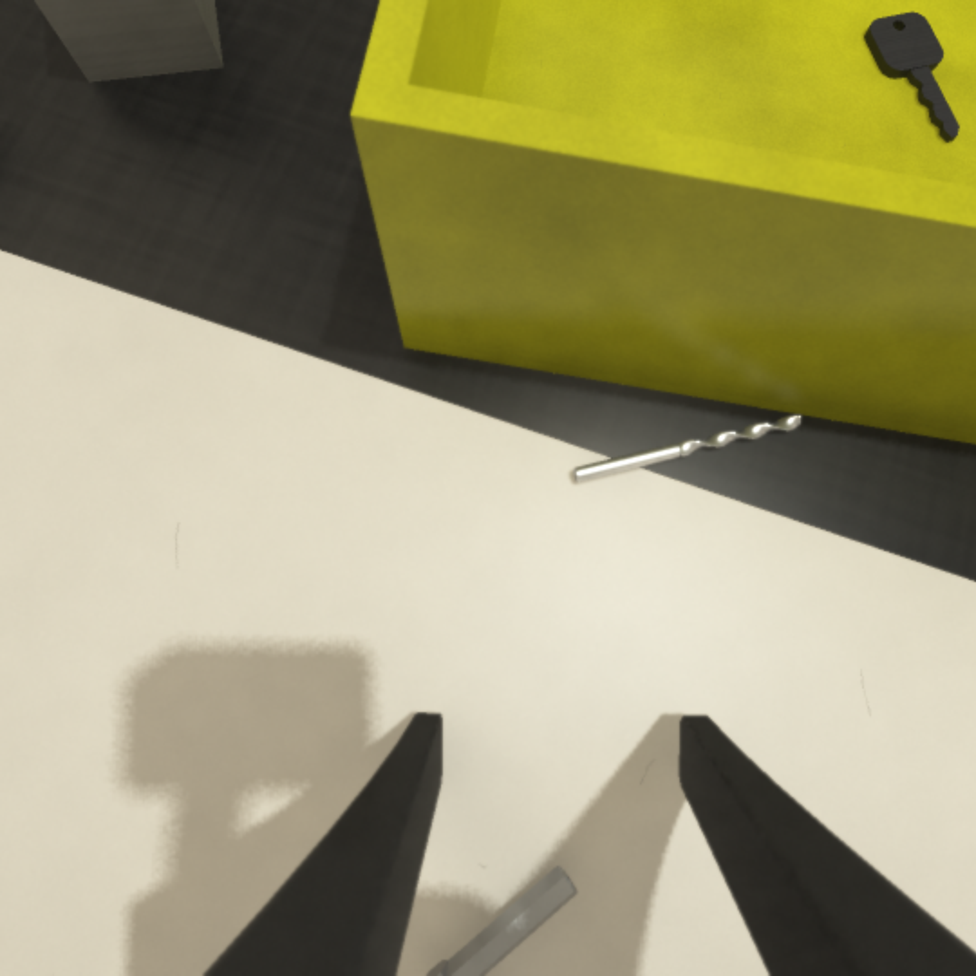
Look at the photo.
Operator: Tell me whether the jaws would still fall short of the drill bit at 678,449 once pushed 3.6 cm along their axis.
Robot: no
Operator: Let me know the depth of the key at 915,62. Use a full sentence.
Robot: From the look of it, the key at 915,62 is 21.3 cm from the camera.
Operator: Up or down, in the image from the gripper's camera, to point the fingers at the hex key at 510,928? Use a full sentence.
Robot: To aim directly at the hex key at 510,928, the end effector must shift, in its own camera frame, down.
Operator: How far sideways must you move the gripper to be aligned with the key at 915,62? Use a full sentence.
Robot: With respect to the gripper tips, the lateral displacement of the key at 915,62 is 11.4 cm to the right.
